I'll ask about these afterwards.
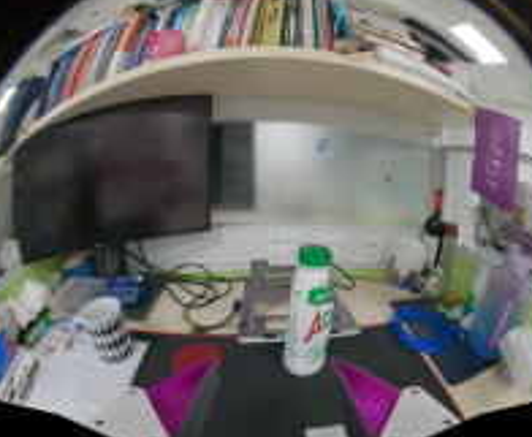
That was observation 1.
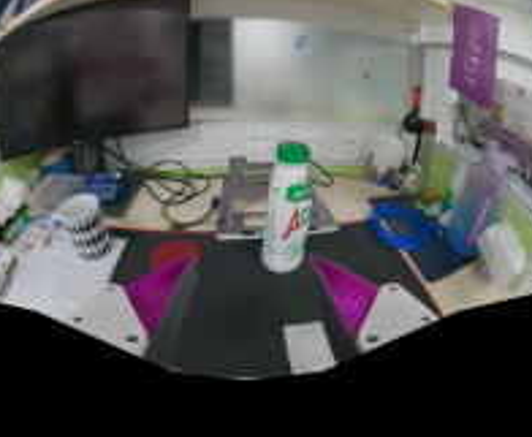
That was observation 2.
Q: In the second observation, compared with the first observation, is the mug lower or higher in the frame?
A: higher
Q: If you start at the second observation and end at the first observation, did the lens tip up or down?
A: up
